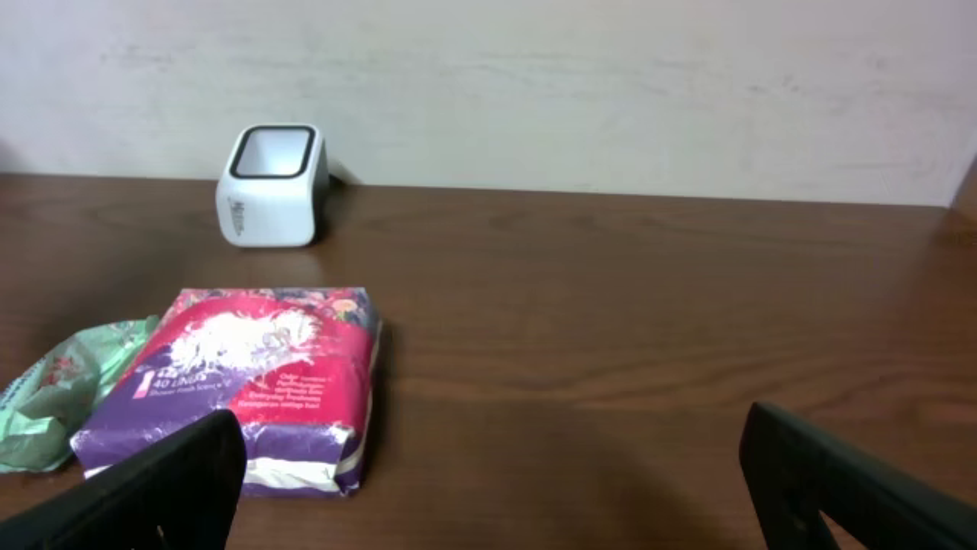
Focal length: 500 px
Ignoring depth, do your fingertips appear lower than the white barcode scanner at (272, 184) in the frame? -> yes
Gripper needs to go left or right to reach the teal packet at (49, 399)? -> left
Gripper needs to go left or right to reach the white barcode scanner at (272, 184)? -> left
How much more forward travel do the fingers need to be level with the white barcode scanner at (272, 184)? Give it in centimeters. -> 37.1 cm
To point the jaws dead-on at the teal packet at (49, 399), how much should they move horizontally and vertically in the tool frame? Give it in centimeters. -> left by 22.3 cm; down by 9.2 cm
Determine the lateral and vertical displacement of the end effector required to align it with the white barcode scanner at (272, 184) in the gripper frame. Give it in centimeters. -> left by 19.6 cm; down by 4.2 cm
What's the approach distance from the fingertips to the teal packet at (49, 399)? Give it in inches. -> 5.1 in
